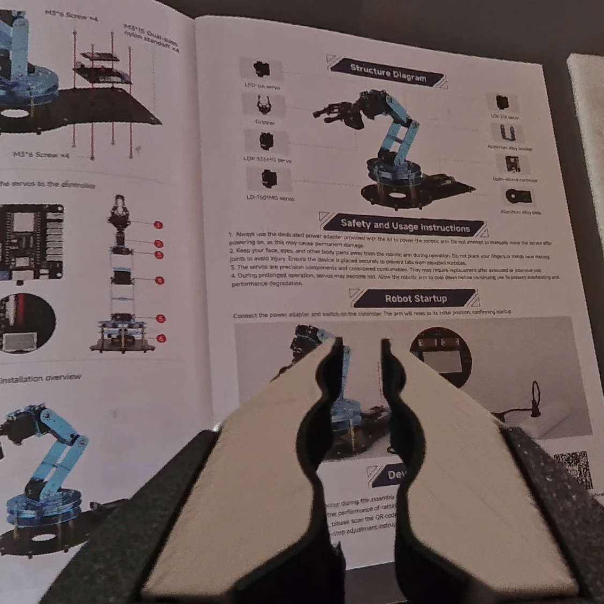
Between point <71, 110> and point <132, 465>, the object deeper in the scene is point <71, 110>.
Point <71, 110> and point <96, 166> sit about 0.029m from each other.
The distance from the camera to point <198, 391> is 0.198m.
